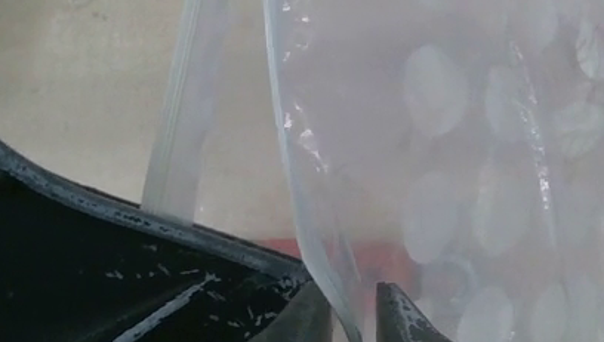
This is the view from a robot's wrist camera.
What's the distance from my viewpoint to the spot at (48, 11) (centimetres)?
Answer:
37.5
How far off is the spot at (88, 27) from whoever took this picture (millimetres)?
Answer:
370
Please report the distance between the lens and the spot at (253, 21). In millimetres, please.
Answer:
353
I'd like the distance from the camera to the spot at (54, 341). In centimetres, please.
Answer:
12.7
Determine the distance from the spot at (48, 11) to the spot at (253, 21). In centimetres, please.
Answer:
12.0
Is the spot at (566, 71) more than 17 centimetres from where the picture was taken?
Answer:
Yes.
